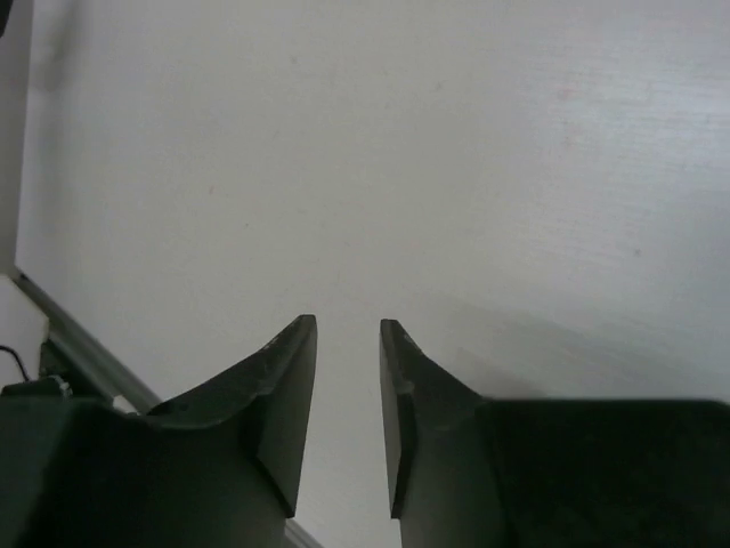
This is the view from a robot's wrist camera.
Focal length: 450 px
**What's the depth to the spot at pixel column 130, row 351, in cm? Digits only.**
44.4

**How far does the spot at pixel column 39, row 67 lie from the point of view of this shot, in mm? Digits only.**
570

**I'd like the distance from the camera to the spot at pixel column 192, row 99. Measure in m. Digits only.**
0.368

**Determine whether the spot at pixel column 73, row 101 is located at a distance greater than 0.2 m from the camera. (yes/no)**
Yes.

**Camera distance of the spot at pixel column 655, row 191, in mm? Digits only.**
178

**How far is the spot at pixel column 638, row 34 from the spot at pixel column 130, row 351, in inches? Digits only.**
18.4

